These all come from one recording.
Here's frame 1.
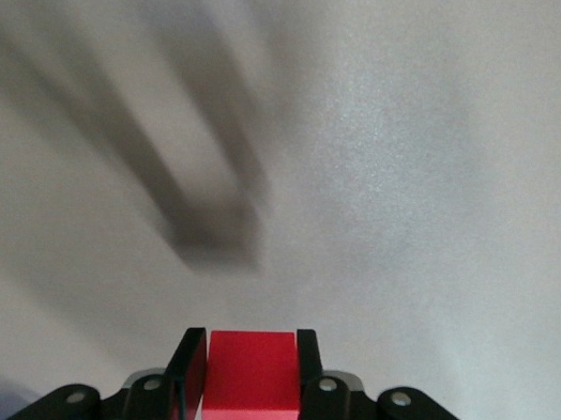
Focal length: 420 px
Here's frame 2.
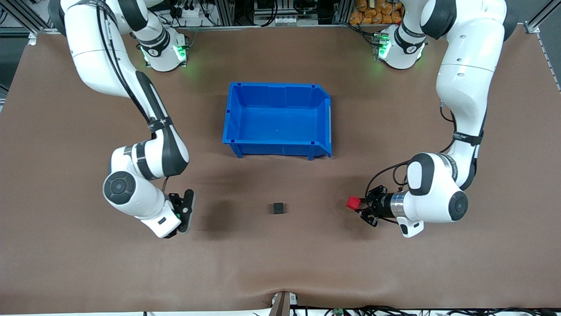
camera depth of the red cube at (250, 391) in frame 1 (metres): 0.15
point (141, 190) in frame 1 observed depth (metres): 0.18
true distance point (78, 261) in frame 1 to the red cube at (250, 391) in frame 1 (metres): 0.11
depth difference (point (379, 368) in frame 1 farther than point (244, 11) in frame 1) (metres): 0.12
